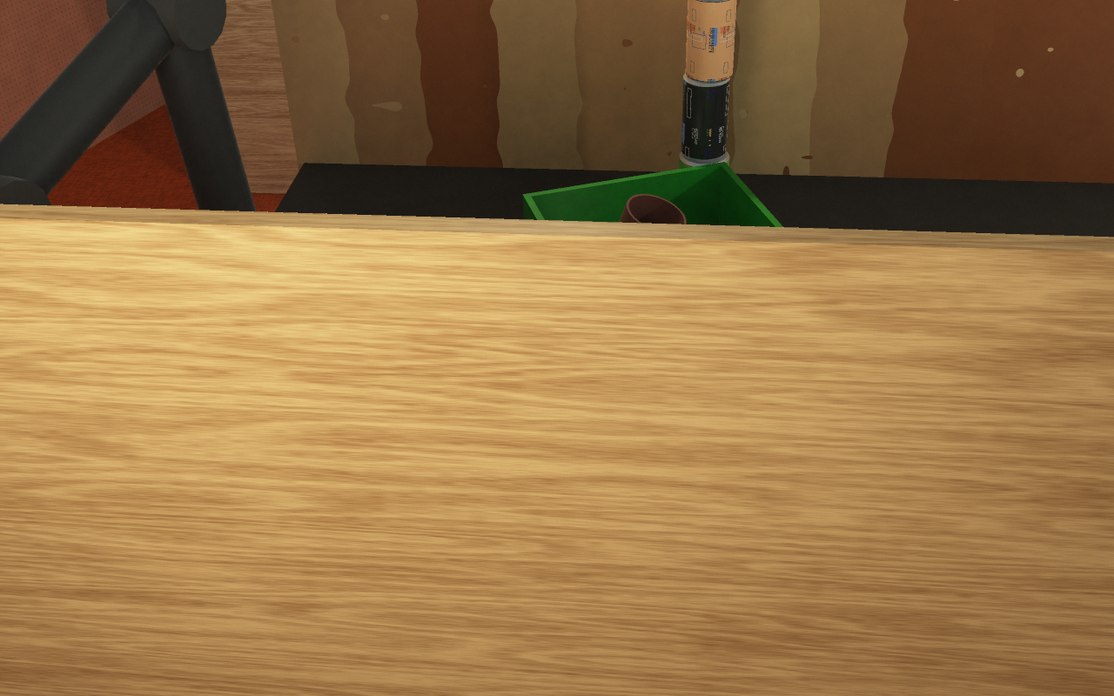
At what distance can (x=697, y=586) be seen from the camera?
102.1cm

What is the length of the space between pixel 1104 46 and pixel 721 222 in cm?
62.1

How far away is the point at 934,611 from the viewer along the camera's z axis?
1007 mm

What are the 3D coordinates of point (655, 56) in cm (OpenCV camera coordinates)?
(15.2, -44.8, 192.8)

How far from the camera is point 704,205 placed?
1.82 meters

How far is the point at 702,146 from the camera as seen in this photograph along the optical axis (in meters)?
1.81

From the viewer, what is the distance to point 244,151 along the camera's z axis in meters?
3.51

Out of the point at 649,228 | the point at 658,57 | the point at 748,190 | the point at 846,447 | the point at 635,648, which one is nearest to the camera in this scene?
the point at 649,228

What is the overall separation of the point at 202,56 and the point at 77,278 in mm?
457

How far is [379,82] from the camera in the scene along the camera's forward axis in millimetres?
2003

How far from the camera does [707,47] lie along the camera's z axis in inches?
67.59

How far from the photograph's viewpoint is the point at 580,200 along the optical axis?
1.76 m

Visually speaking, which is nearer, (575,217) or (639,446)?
(639,446)

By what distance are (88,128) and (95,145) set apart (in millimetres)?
2903

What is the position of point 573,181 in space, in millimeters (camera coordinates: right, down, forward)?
(27, -268, 2021)

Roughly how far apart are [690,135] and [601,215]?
17.6 centimetres

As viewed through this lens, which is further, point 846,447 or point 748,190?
point 748,190
